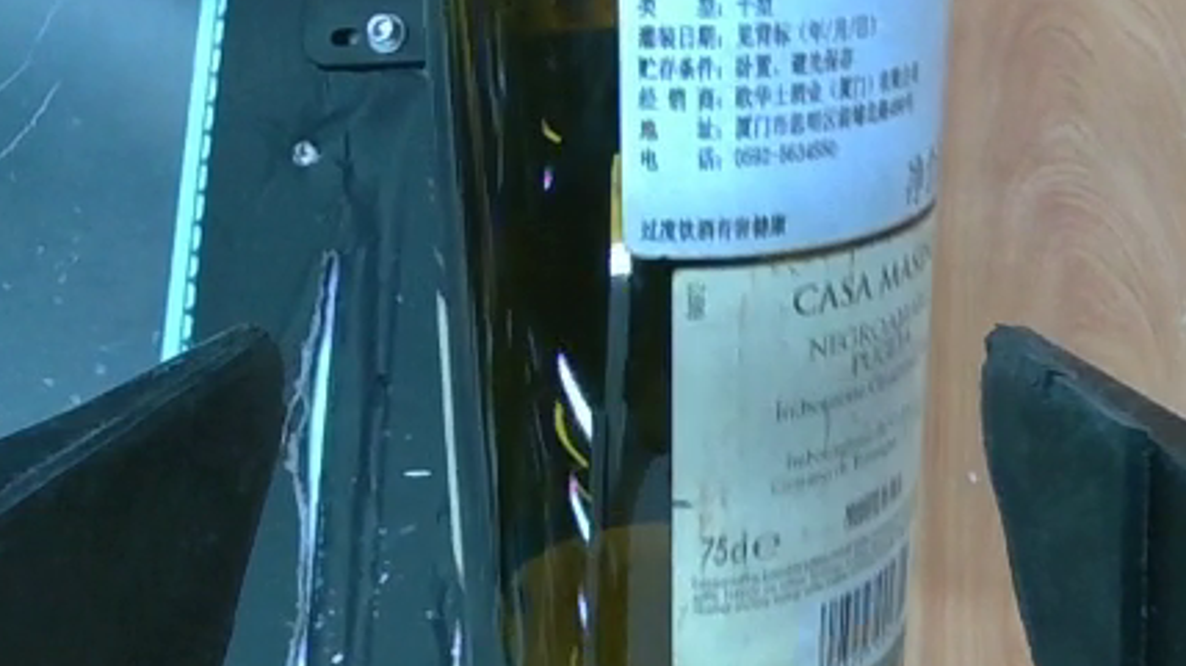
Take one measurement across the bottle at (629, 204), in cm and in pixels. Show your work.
Actual size: about 6.3 cm
Edges: (460, 204), (933, 204)
Apparent size = 933 - 460 = 473 px
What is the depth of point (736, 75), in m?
0.139
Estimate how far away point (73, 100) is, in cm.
44.7
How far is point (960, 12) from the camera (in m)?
0.374
